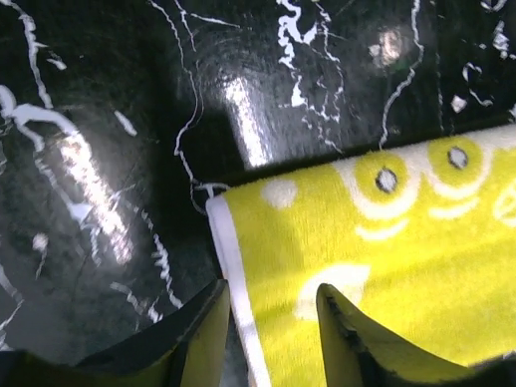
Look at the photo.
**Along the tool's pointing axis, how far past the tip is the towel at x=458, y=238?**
39 mm.

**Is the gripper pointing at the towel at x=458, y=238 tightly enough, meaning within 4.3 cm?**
No.

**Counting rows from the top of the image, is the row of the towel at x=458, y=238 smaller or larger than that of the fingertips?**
Smaller.

